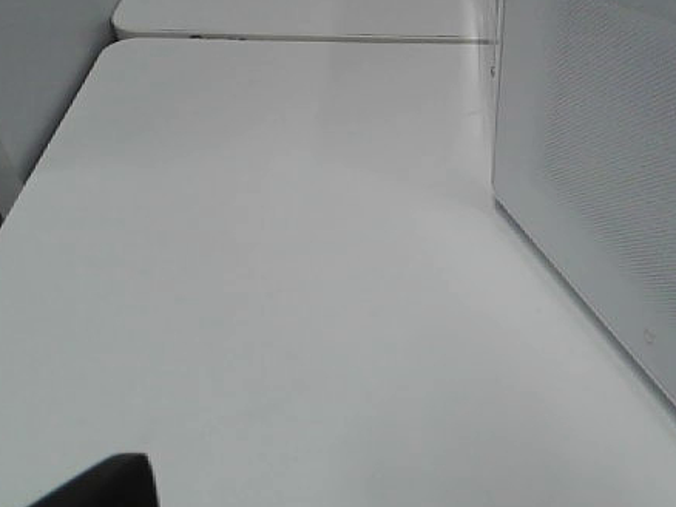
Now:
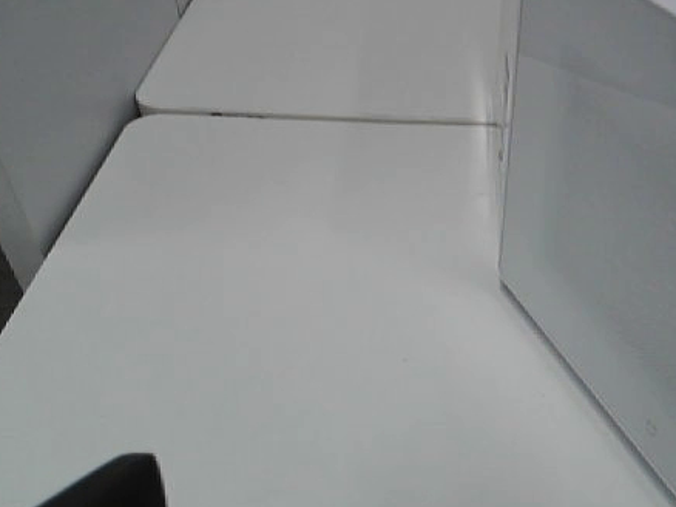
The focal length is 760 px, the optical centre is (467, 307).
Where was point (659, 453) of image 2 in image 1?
[658, 363]
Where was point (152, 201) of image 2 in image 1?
[132, 126]
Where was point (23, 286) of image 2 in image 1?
[2, 214]
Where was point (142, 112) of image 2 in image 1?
[119, 36]
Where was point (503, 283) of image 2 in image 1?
[497, 201]
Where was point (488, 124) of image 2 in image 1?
[479, 41]
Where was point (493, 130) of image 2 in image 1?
[484, 47]
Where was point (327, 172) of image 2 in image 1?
[313, 93]
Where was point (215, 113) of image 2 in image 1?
[194, 36]
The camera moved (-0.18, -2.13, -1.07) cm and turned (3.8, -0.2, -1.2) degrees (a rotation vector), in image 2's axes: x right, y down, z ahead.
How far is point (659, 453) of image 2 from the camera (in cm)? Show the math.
In image 1: (658, 363)
Lens distortion: small
Without the rotation = (658, 363) rotated by (-3.8, 0.2, 1.2) degrees = (660, 418)
Shift in y = 418 - 453 = -35 px
Pixels from centre = 418 - 307 = 111 px
Depth = (focal length × move down - pixels from centre × move ahead) / shift = (760 × (-2.13) - 111 × (-1.07)) / (-35) = (-1618.8 - (-118.77)) / (-35) = -1500.03 / (-35) = 42.9 cm
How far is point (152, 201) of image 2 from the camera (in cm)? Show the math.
In image 1: (132, 126)
Lens distortion: small
Without the rotation = (132, 126) rotated by (-3.8, 0.2, 1.2) degrees = (143, 172)
Shift in y = 172 - 201 = -29 px
Pixels from centre = 172 - 307 = -135 px
Depth = (focal length × move down - pixels from centre × move ahead) / shift = (760 × (-2.13) - (-135) × (-1.07)) / (-29) = (-1618.8 - 144.45) / (-29) = -1763.25 / (-29) = 60.8 cm
